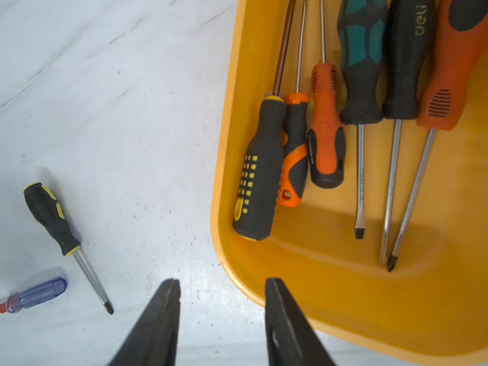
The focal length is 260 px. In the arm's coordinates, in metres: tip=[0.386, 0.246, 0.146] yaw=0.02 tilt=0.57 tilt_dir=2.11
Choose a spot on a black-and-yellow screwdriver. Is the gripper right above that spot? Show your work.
Black-and-yellow screwdriver: pixel (258, 188)
Spot straight below the gripper: (260, 232)
Gap right in the image ~ -0.001 m
Gap up in the image ~ 0.026 m
Image right, in the arm's axes = (cos(yaw), sin(yaw)) = (cos(0.02), sin(0.02)) = (1.000, 0.020)
Image up, in the arm's axes = (-sin(yaw), cos(yaw)) = (-0.020, 1.000)
Move = gap right * image right + gap up * image up = -0.001 * (1.000, 0.020) + 0.026 * (-0.020, 1.000) = (-0.002, 0.026) m
Goal = tip + move = (0.386, 0.246) + (-0.002, 0.026) = (0.384, 0.272) m
Length of the move = sqrt((-0.002)**2 + 0.026**2) = 0.026 m
Lined up (within 0.02 m)? 0.026 >= 0.02, so no
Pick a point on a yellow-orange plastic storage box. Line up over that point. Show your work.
Yellow-orange plastic storage box: pixel (459, 304)
Spot straight below the gripper: (260, 232)
Gap right in the image ~ 0.110 m
Gap up in the image ~ -0.030 m
Image right, in the arm's axes = (cos(yaw), sin(yaw)) = (cos(0.02), sin(0.02)) = (1.000, 0.020)
Image up, in the arm's axes = (-sin(yaw), cos(yaw)) = (-0.020, 1.000)
Move = gap right * image right + gap up * image up = 0.110 * (1.000, 0.020) + (-0.030) * (-0.020, 1.000) = (0.111, -0.028) m
Goal = tip + move = (0.386, 0.246) + (0.111, -0.028) = (0.497, 0.218) m
Length of the move = sqrt(0.111**2 + (-0.028)**2) = 0.114 m
Lined up before the move (within 0.02 m)? 0.114 >= 0.02, so no
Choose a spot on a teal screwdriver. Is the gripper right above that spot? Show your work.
Teal screwdriver: pixel (362, 14)
Spot straight below the gripper: (260, 232)
Gap right in the image ~ 0.064 m
Gap up in the image ~ 0.132 m
Image right, in the arm's axes = (cos(yaw), sin(yaw)) = (cos(0.02), sin(0.02)) = (1.000, 0.020)
Image up, in the arm's axes = (-sin(yaw), cos(yaw)) = (-0.020, 1.000)
Move = gap right * image right + gap up * image up = 0.064 * (1.000, 0.020) + 0.132 * (-0.020, 1.000) = (0.061, 0.133) m
Goal = tip + move = (0.386, 0.246) + (0.061, 0.133) = (0.447, 0.379) m
Length of the move = sqrt(0.061**2 + 0.133**2) = 0.146 m
Lined up (within 0.02 m)? 0.146 >= 0.02, so no
